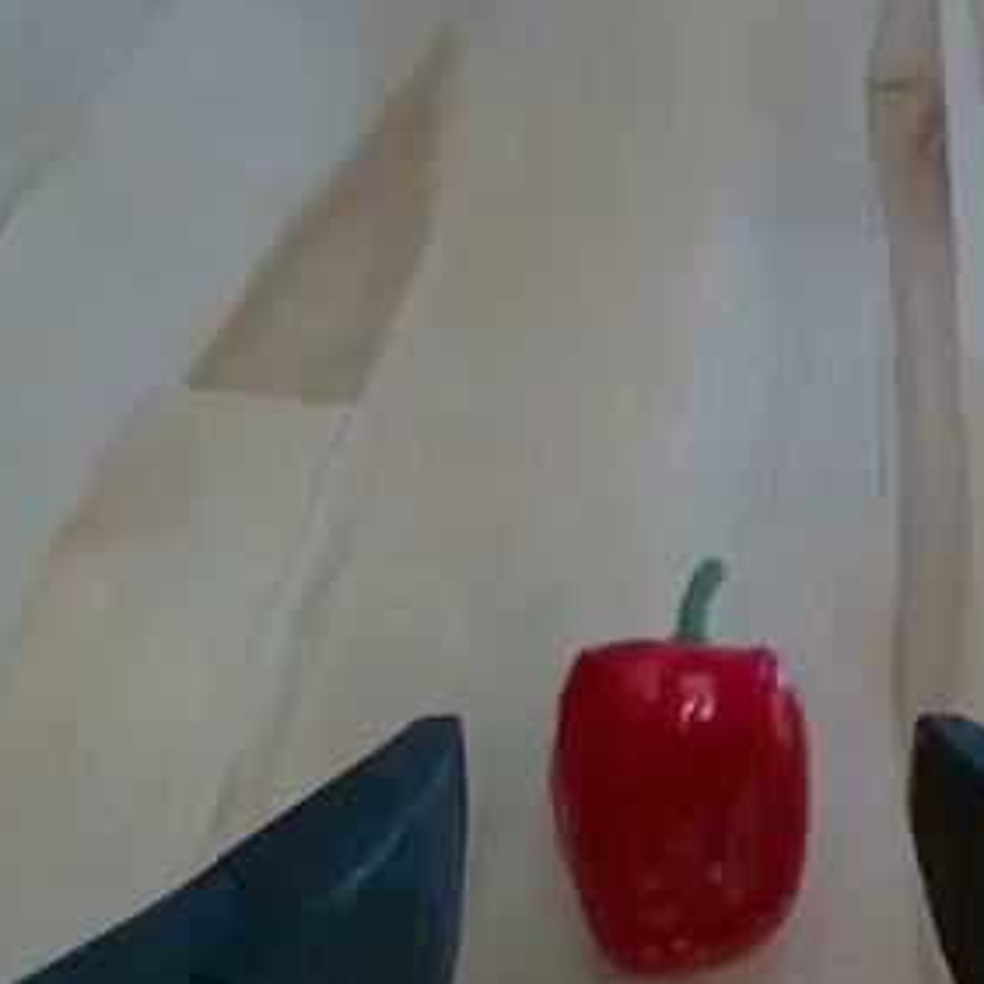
Not the length, the width: how wide is the small red pepper? Measure in centimetres.
3 cm
